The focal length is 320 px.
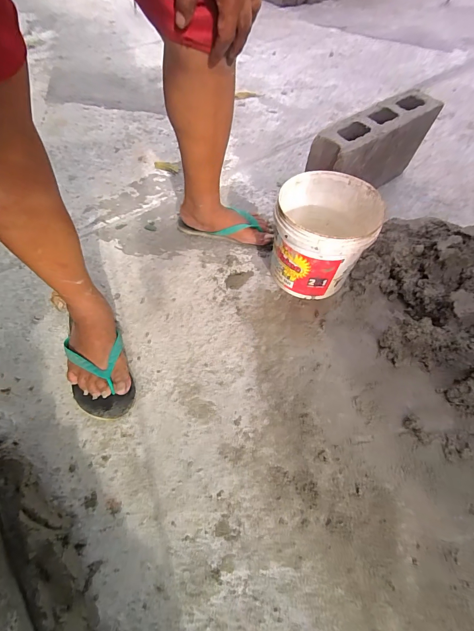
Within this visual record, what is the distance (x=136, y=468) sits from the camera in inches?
19.76

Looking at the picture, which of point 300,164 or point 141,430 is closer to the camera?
point 141,430

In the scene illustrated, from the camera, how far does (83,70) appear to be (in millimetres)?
1362

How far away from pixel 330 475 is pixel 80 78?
166.8 cm

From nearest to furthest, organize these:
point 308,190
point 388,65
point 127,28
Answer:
1. point 308,190
2. point 388,65
3. point 127,28

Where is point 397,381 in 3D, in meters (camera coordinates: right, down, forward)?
(0.301, 0.126, 0.618)

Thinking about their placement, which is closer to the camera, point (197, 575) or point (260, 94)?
point (197, 575)

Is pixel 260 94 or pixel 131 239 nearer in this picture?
pixel 131 239

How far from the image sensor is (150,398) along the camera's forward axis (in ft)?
1.88

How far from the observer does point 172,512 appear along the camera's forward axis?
0.48 meters

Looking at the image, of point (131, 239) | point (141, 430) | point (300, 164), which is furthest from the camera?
point (300, 164)

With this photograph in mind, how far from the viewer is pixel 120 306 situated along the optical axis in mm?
672

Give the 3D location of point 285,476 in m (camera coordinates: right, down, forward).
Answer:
(0.077, 0.260, 0.509)

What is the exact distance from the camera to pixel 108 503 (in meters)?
0.47

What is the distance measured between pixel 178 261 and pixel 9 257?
40.6 centimetres

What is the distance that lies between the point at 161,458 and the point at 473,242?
72.3cm

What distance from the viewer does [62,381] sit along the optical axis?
0.57 meters

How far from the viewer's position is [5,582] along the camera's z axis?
1.182 feet

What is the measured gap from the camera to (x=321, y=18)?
6.407 ft

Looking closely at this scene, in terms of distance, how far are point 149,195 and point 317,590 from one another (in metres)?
0.93

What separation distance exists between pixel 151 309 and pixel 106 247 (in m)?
0.23

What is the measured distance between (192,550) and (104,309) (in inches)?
16.31

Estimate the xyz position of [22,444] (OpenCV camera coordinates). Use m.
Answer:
(-0.356, 0.214, 0.505)
